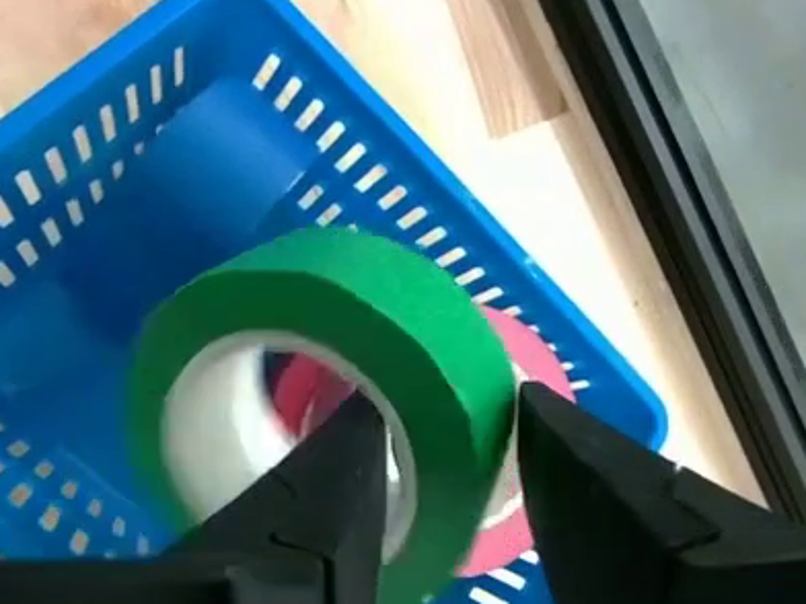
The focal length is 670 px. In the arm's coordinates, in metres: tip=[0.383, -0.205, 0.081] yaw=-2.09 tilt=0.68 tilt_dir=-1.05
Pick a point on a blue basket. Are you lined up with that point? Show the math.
Blue basket: at (56, 249)
Spot straight below the gripper: (466, 423)
Gap right in the image ≈ -0.070 m
Gap up in the image ≈ 0.043 m
Image right, in the arm's axes = (cos(yaw), sin(yaw)) = (cos(-2.09), sin(-2.09)) = (-0.496, -0.868)
Image up, in the arm's axes = (-sin(yaw), cos(yaw)) = (0.868, -0.496)
Move = gap right × image right + gap up × image up = -0.070 × (-0.496, -0.868) + 0.043 × (0.868, -0.496) = (0.072, 0.039) m
New position = tip + move = (0.383, -0.205) + (0.072, 0.039) = (0.455, -0.166) m
Length of the move = √(0.072² + 0.039²) = 0.082 m
Lined up (within 0.02 m)? 0.082 ≥ 0.02, so no
